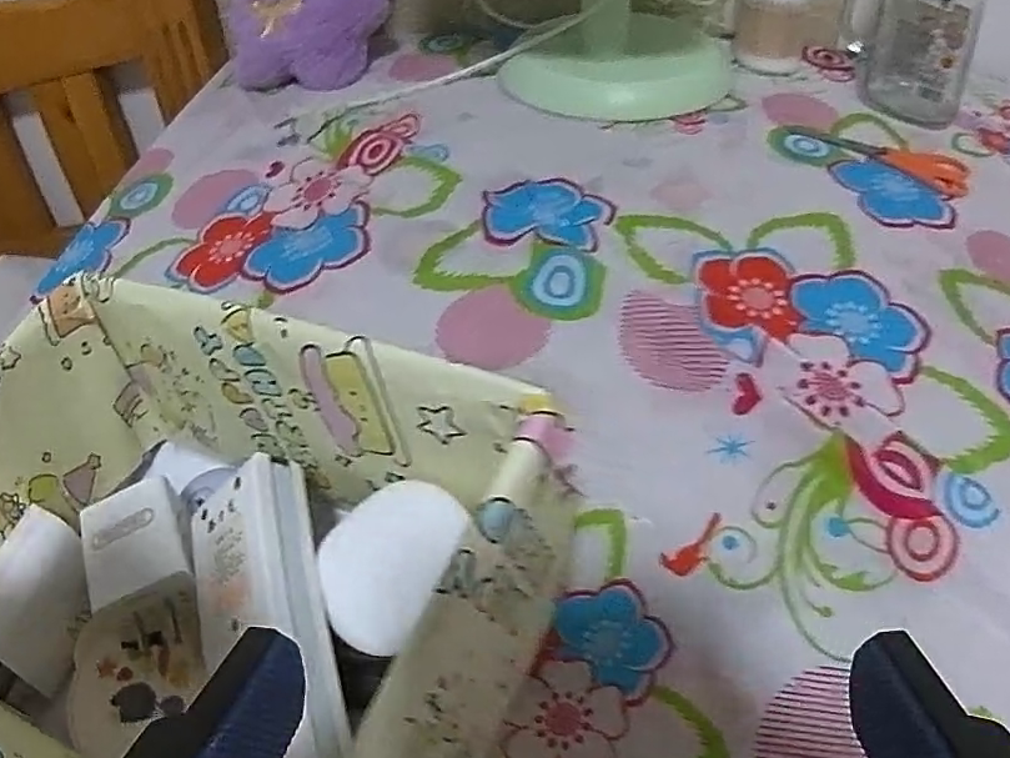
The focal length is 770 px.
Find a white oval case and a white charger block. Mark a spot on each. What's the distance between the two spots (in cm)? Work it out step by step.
White oval case: at (390, 548), depth ≈ 22.1 cm
White charger block: at (126, 542), depth ≈ 22.9 cm
Offset across the image ≈ 9.9 cm
Depth offset = 22.9 - 22.1 = 0.8 cm
Total distance = √(offset across the image² + depth offset²) = √(9.9² + 0.8²) = 9.9 cm
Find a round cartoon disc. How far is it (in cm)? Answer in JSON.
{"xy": [137, 666], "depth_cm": 22.7}
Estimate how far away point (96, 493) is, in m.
0.27
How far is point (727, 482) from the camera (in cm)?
29.9
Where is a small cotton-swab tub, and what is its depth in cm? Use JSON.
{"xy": [770, 23], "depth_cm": 51.4}
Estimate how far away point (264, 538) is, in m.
0.21
